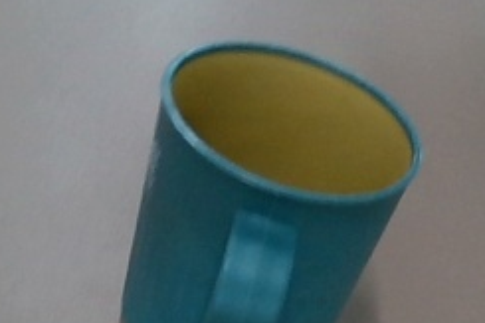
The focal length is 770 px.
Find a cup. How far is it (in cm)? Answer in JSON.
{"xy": [293, 242], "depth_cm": 21.0}
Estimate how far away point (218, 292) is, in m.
0.203
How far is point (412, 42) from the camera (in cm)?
54.8
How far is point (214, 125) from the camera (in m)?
0.255
